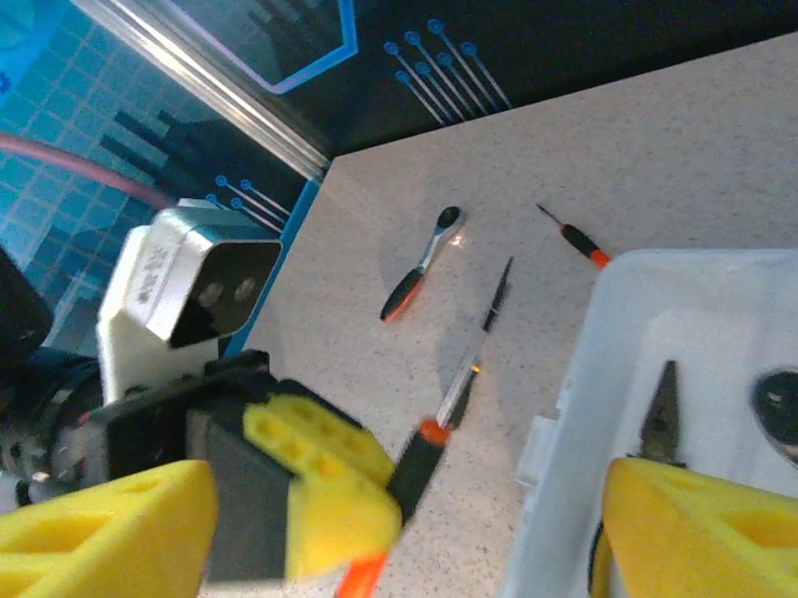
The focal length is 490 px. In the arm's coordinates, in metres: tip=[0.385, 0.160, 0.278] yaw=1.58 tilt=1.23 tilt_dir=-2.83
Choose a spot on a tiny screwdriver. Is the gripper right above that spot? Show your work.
Tiny screwdriver: pixel (574, 237)
Going straight down, the gripper lands: below the image
Error right in the image ≈ -0.020 m
Error up in the image ≈ 0.270 m
Image right, in the arm's axes = (cos(yaw), sin(yaw)) = (cos(1.58), sin(1.58)) = (-0.009, 1.000)
Image up, in the arm's axes = (-sin(yaw), cos(yaw)) = (-1.000, -0.009)
Move = error right × image right + error up × image up = -0.020 × (-0.009, 1.000) + 0.270 × (-1.000, -0.009) = (-0.270, -0.022) m
Target = tip + move = (0.385, 0.160) + (-0.270, -0.022) = (0.115, 0.138) m
Length of the move = √((-0.270)² + (-0.022)²) = 0.271 m
Lined up (within 0.02 m)? 0.271 ≥ 0.02, so no
